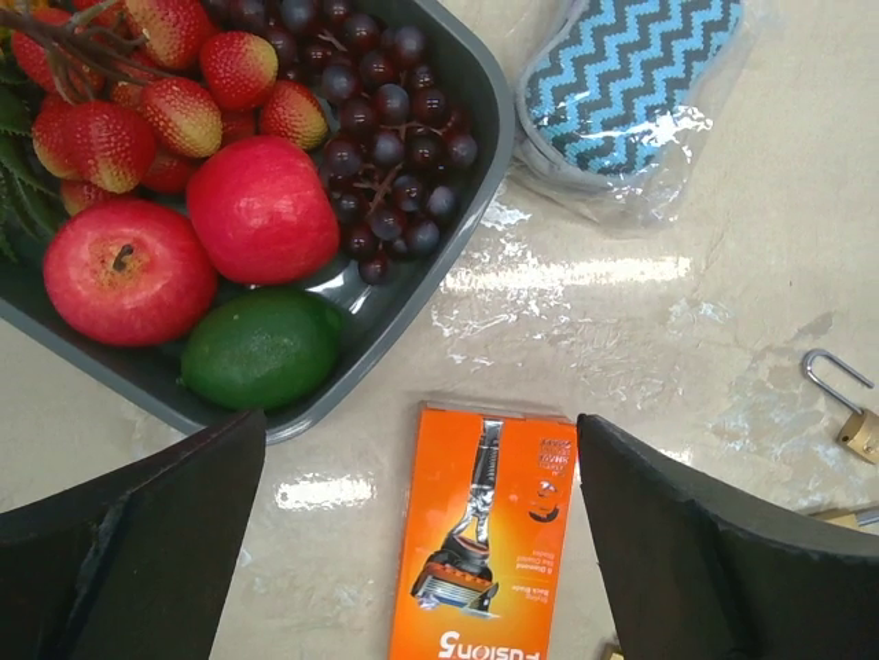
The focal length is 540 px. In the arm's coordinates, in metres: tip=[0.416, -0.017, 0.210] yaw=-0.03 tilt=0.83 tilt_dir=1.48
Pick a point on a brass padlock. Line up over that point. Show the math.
Brass padlock: pixel (859, 433)
Going straight down, the gripper lands at: (412, 368)
Error right in the image ~ 0.303 m
Error up in the image ~ -0.046 m
Image right, in the arm's axes = (cos(yaw), sin(yaw)) = (cos(-0.03), sin(-0.03)) = (1.000, -0.030)
Image up, in the arm's axes = (-sin(yaw), cos(yaw)) = (0.030, 1.000)
Move = error right * image right + error up * image up = 0.303 * (1.000, -0.030) + (-0.046) * (0.030, 1.000) = (0.302, -0.055) m
Goal = tip + move = (0.416, -0.017) + (0.302, -0.055) = (0.718, -0.072) m
Length of the move = sqrt(0.302**2 + (-0.055)**2) = 0.307 m
Lined up before the move (within 0.02 m)? 0.307 >= 0.02, so no
